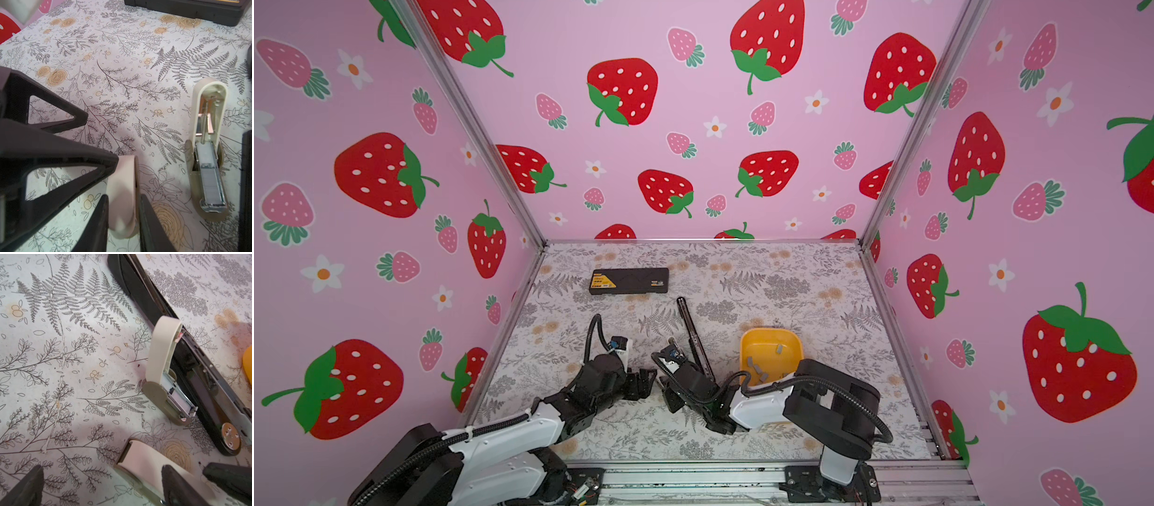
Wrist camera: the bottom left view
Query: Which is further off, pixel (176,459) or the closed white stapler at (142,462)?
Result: It's pixel (176,459).
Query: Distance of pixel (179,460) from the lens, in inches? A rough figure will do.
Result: It's 6 inches away.
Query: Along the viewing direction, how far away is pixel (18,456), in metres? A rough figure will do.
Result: Around 0.10 metres.
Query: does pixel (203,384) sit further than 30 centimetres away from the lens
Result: no
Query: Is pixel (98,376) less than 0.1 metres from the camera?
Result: no
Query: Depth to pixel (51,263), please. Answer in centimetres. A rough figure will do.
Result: Somewhere near 18 centimetres.
